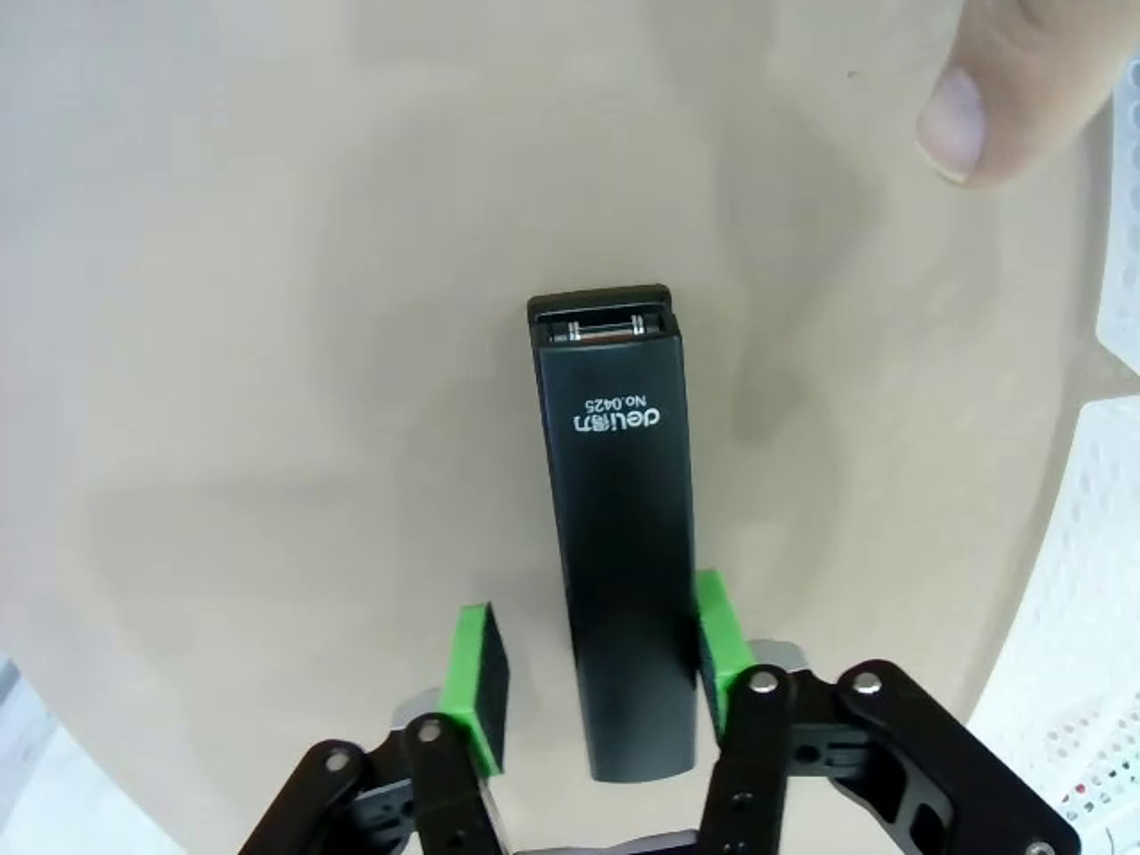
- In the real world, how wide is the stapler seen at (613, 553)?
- 2.7 centimetres
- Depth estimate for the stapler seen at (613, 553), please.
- 12.7 centimetres
